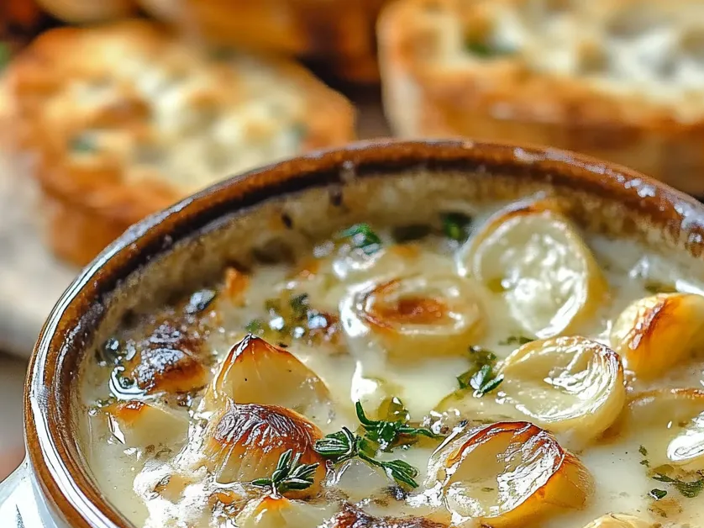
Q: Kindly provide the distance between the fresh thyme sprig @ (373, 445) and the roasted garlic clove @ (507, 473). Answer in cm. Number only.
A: 2.2
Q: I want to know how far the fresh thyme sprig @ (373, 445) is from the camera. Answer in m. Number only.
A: 0.276
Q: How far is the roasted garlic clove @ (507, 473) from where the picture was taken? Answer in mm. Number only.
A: 267
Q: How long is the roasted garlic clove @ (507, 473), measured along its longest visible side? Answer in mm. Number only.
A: 24
